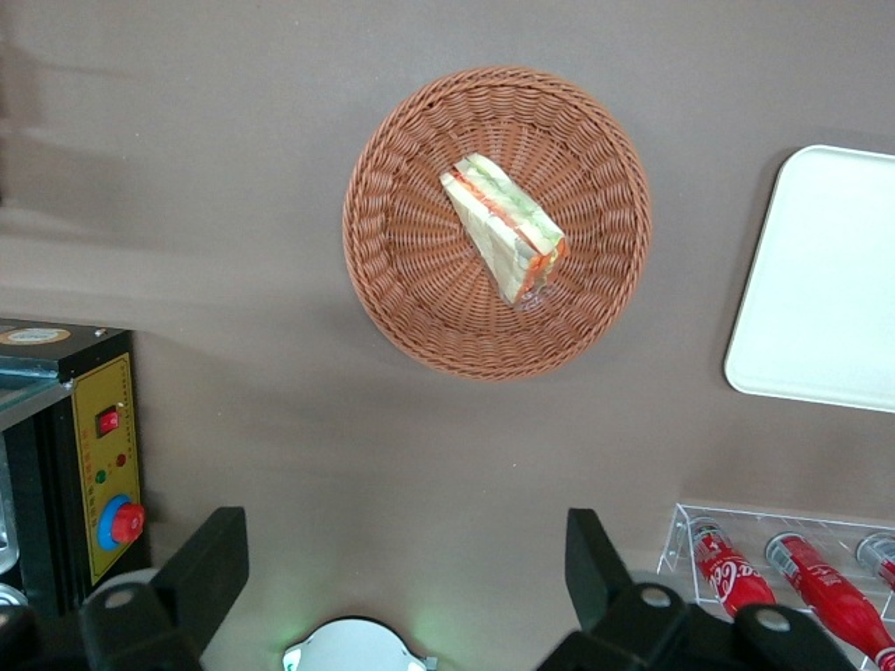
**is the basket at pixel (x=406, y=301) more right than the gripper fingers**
no

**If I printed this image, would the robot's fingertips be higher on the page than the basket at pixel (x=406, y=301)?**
No.

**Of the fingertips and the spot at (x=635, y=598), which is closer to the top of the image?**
The fingertips are closer to the top edge than the spot at (x=635, y=598).

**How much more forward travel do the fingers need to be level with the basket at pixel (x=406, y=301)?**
About 0.415 metres along the axis.

